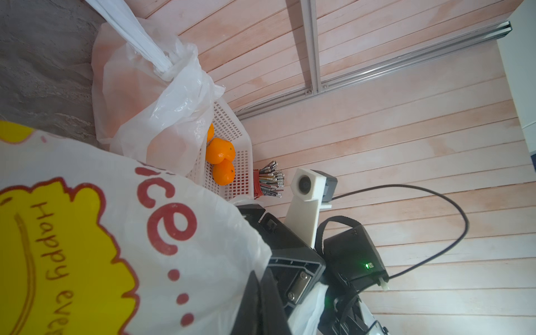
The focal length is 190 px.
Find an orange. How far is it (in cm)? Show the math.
Location: (224, 169)
Edges: (218, 164), (230, 183)
Span in the image = √((230 - 218)² + (183 - 164)²) = 22 px
Physical span ≈ 6.4 cm
Distance from the camera = focal length · physical span / span in the image = 190 · 6.4 / 22 = 55.3 cm
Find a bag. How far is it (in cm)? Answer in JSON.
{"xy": [148, 86], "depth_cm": 26.1}
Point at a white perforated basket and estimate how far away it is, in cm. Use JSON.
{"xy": [229, 130], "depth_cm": 60.6}
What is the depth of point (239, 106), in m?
0.786
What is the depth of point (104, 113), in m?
0.292
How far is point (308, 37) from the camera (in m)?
0.465
